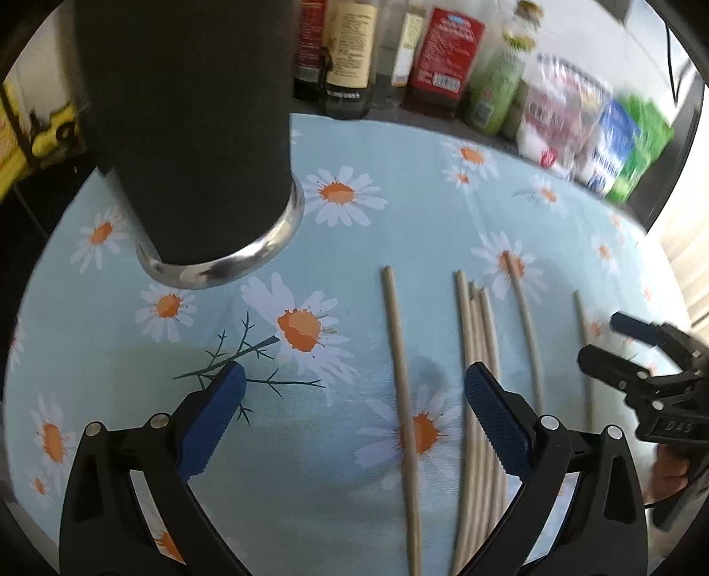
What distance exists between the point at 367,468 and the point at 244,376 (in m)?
0.068

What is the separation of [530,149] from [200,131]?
1.137ft

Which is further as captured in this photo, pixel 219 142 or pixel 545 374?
pixel 545 374

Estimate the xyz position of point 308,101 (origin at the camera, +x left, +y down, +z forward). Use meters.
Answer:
(0.051, -0.208, 0.249)

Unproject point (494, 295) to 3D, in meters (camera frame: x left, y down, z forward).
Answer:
(-0.089, 0.005, 0.157)

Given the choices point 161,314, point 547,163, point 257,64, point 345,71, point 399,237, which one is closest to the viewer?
point 257,64

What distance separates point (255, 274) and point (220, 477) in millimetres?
105

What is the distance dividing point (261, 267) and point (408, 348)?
8.8 centimetres

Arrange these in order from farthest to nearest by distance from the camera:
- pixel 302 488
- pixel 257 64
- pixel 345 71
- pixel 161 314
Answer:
pixel 345 71 → pixel 161 314 → pixel 302 488 → pixel 257 64

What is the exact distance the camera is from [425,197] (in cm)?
19.0

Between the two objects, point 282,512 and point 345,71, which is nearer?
point 282,512

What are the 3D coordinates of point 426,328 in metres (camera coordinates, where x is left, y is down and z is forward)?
(-0.038, 0.021, 0.139)

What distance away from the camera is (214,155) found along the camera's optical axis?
0.290ft

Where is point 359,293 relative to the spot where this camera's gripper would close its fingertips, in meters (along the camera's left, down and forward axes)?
(-0.003, -0.032, 0.013)

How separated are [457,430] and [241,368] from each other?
10.6 cm

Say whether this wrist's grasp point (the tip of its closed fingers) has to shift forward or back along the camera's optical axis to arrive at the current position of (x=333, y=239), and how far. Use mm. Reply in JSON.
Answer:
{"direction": "forward", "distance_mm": 28}

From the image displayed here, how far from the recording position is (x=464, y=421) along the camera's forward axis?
0.383 ft

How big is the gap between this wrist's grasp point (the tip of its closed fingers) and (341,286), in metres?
0.039

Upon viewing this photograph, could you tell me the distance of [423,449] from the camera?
10.8 centimetres

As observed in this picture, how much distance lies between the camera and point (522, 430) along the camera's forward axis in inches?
2.43

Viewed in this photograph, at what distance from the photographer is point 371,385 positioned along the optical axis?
0.121m

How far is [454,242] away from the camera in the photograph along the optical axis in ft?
0.566

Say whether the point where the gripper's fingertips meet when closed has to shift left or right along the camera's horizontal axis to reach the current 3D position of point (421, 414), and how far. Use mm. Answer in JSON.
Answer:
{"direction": "right", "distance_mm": 32}

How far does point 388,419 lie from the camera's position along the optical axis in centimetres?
11.4

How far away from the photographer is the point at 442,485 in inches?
3.92

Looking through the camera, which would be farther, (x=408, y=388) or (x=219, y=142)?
(x=408, y=388)

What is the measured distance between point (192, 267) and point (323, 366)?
8.7 cm
